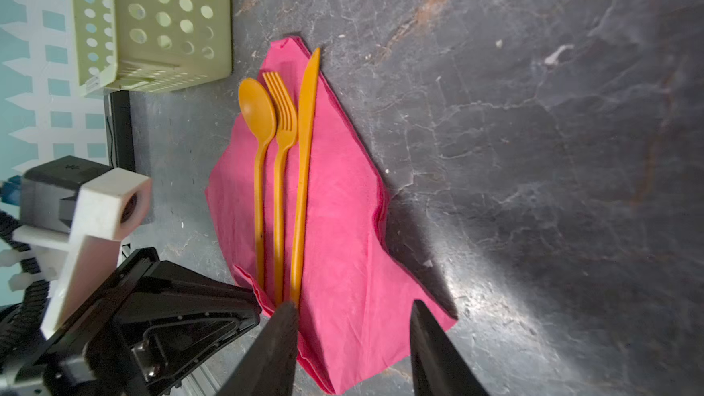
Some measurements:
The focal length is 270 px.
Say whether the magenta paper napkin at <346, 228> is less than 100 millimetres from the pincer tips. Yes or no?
yes
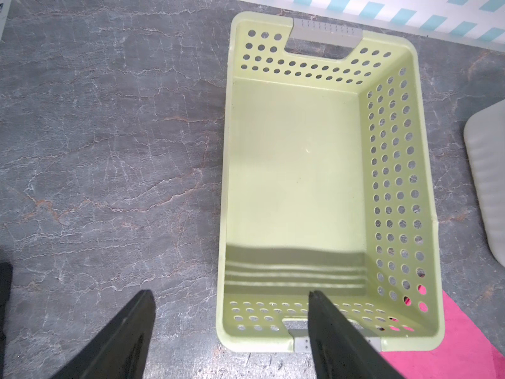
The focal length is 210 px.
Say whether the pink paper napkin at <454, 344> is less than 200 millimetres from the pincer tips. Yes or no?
no
